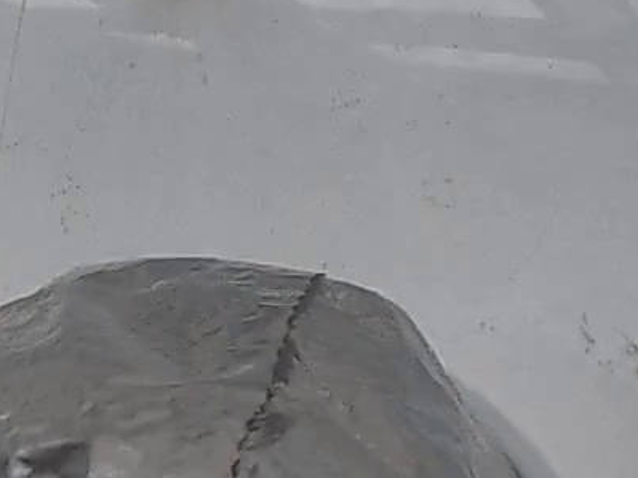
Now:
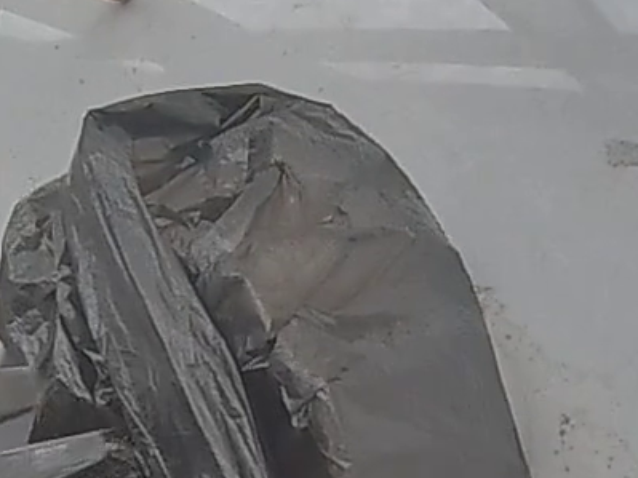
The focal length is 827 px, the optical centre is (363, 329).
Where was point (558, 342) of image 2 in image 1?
out of view
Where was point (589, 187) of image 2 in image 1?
out of view
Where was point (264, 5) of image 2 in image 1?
out of view
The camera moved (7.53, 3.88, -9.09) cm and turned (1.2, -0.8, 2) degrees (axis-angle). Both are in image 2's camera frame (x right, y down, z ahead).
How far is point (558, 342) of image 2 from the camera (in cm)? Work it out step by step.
Same point in image 1: out of view, so can't triangulate
Depth by eye ≈ 48.0 cm
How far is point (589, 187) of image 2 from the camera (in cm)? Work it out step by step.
Same point in image 1: out of view, so can't triangulate
Depth by eye ≈ 46.7 cm
